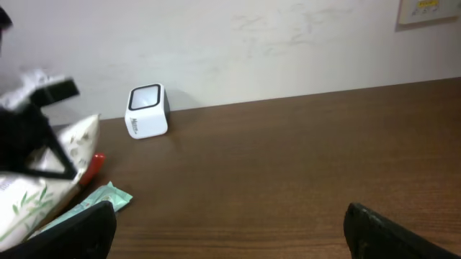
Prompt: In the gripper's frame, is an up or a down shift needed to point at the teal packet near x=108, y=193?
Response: down

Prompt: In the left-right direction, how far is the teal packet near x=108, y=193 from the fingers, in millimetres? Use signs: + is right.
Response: -177

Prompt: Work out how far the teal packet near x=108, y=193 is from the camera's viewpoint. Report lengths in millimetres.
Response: 341

